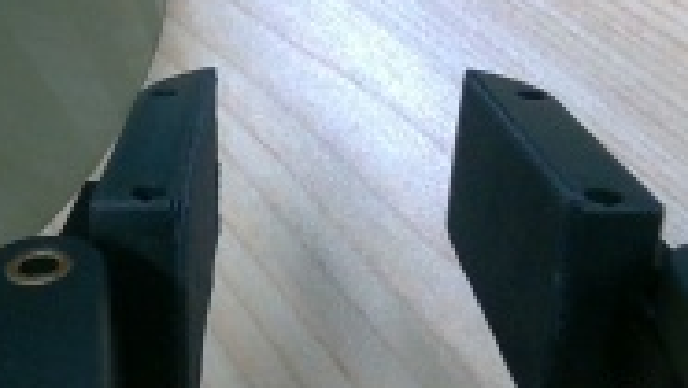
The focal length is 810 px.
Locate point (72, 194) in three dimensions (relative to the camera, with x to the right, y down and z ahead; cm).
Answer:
(-5.3, 0.0, 15.3)

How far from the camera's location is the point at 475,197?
98mm

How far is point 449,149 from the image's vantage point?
155 mm

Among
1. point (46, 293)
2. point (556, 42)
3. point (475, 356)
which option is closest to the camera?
point (46, 293)

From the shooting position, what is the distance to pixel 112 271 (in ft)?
0.238

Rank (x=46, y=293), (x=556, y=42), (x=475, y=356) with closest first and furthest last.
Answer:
1. (x=46, y=293)
2. (x=475, y=356)
3. (x=556, y=42)

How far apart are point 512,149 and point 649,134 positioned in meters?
0.077

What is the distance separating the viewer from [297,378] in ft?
0.459

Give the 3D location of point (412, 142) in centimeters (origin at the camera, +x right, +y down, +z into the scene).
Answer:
(1.3, -1.0, 15.5)

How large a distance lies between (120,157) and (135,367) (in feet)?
0.067

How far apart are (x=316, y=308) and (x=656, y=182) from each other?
65 millimetres

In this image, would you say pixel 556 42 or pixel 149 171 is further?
pixel 556 42

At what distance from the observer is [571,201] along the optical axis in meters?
0.075

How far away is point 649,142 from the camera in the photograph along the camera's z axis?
15.3 cm

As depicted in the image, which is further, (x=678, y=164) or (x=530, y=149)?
(x=678, y=164)

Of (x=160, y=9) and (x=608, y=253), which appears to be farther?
(x=160, y=9)

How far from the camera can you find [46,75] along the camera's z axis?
129 mm

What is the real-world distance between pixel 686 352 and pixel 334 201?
0.089 m

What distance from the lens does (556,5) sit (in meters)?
0.165

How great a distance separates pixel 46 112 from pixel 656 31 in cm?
11.7

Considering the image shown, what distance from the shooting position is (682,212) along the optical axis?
14.8cm

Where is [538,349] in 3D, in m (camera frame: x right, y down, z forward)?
(0.019, 0.015, 0.083)
